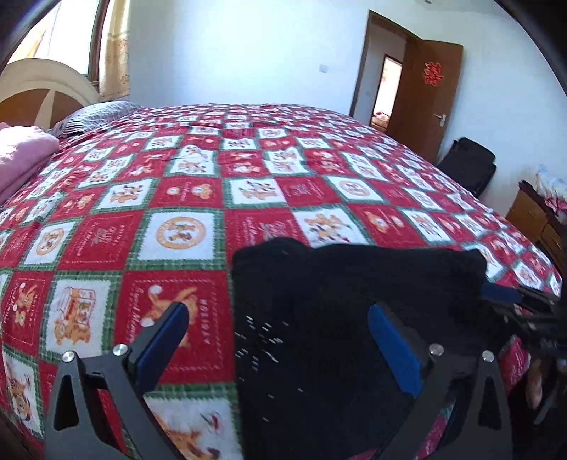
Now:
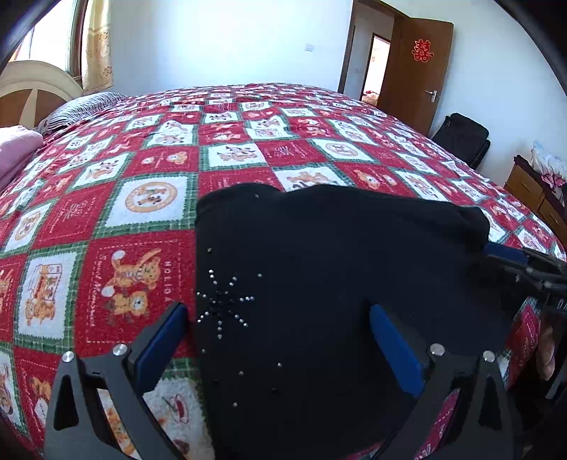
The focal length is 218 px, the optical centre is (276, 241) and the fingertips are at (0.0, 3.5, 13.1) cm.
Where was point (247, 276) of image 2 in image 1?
[280, 322]
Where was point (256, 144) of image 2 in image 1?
[275, 179]
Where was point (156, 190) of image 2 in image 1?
[185, 226]
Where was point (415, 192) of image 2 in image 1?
[420, 233]
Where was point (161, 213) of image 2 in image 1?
[192, 252]
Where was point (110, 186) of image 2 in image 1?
[137, 215]
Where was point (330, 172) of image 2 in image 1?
[343, 214]
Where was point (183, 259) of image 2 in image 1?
[218, 300]
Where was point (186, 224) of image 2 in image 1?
[218, 264]
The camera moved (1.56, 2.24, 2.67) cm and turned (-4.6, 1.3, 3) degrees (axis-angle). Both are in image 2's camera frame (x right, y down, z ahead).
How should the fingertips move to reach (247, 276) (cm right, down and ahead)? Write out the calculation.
Same point in image 1: (280, 322)
Lens distortion: small
Without the rotation = (280, 322) rotated by (4.6, -1.3, -3) degrees = (279, 302)
Shift in x = 279 - 247 = 32 px
Pixels from centre = 279 - 276 = 3 px
Depth = (focal length × move right - pixels from centre × move ahead) / shift = (218 × 1.56 - 3 × 2.67) / 32 = (340.08 - 8.01) / 32 = 332.07 / 32 = 10.4 cm
Right of the camera = (x - centre x) × depth / focal length = (247 - 276) × 10.4 / 218 = -1.4 cm
Down from the camera = (y - centre y) × depth / focal length = (276 - 241) × 10.4 / 218 = 1.7 cm
From the fingertips = (right, down, depth) - fingertips = (-1.4, 1.7, 10.4) - (0.0, 3.5, 13.1) = (-1.4, -1.8, -2.7) cm
Between the fingers? no
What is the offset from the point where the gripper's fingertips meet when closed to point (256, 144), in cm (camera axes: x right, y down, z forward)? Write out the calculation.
Same point in image 1: (275, 179)
Lens distortion: too large to triangulate
Depth by eye ≈ 30.6 cm
Right of the camera ≈ -3.2 cm
Down from the camera ≈ -14.8 cm
From the fingertips = (right, down, depth) - fingertips = (-3.2, -14.8, 30.6) - (0.0, 3.5, 13.1) = (-3.2, -18.3, 17.5) cm
Between the fingers? no
